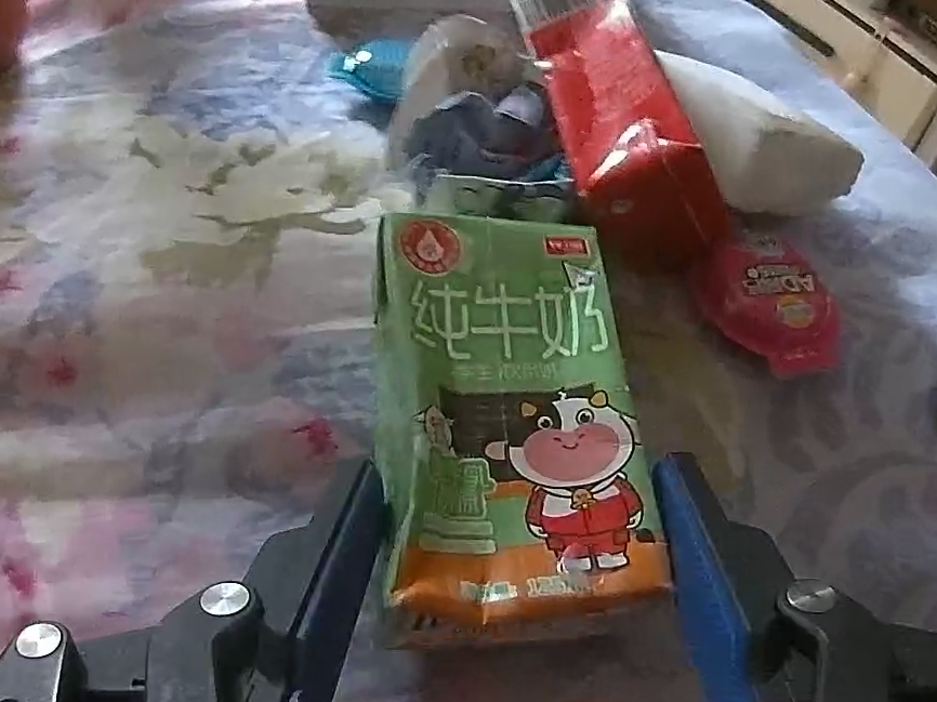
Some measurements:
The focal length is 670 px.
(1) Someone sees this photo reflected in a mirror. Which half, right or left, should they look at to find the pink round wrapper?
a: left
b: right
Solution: a
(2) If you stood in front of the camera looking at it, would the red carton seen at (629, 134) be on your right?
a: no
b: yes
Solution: a
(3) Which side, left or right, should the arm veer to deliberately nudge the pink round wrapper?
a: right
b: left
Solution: a
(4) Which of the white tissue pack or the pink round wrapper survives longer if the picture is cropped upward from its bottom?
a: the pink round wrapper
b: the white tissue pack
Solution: b
